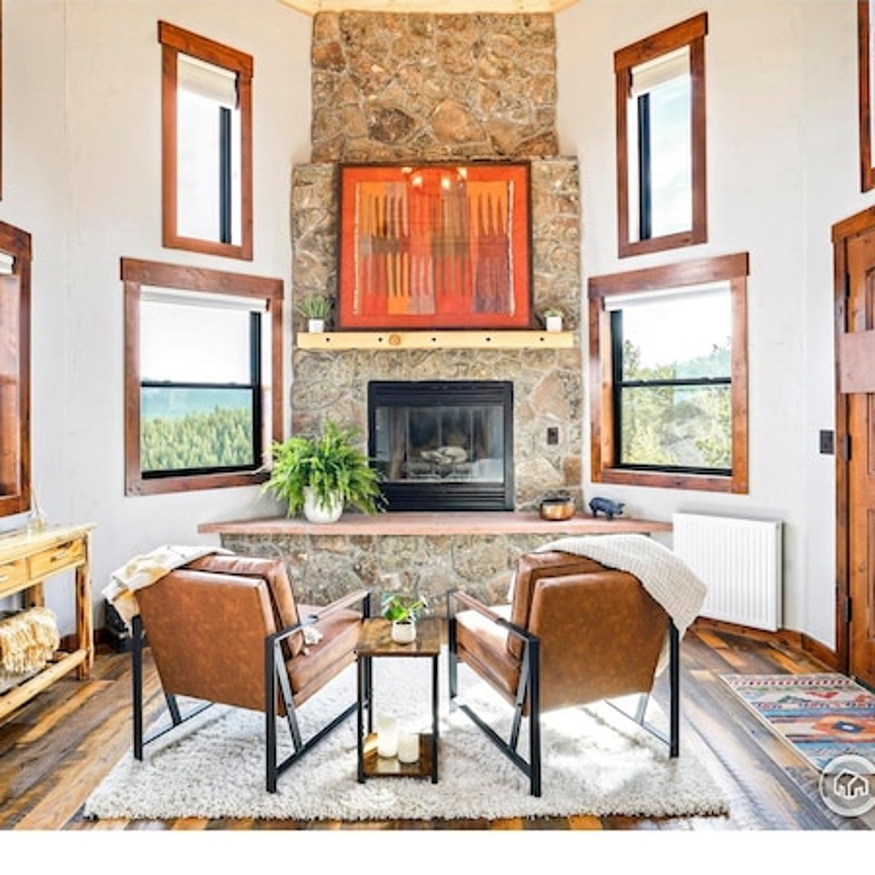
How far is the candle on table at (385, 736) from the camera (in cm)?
256.8
